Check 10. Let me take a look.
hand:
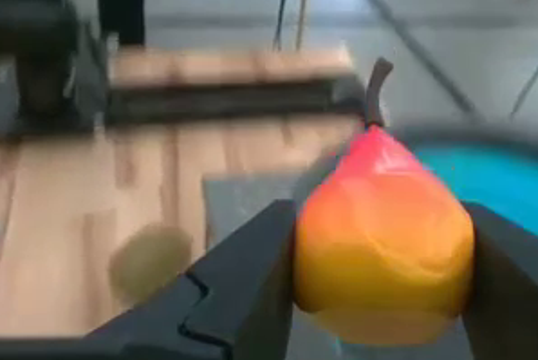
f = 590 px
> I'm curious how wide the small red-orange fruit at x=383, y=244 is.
0.030 meters
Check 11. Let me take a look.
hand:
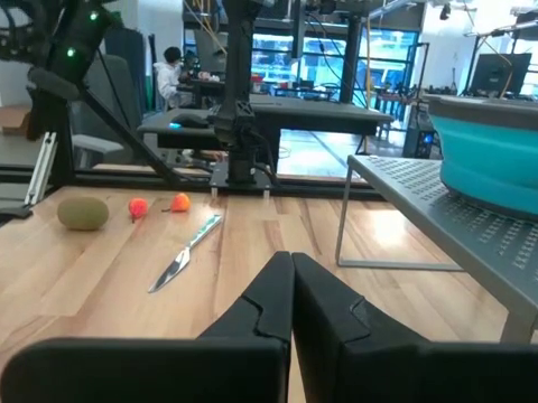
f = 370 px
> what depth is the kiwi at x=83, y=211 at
0.537 meters
